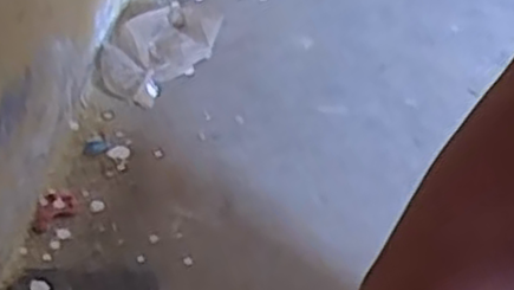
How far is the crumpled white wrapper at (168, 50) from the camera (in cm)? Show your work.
Endpoints: (105, 91), (206, 7)
True size ≈ 18.5 cm
Size in pixels = sqrt((206 - 105)^2 + (91 - 7)^2) = 131 px
Focal length ≈ 840 px
Distance = focal length * true size / size in pixels = 840 * 18.5 / 131 = 118.6 cm
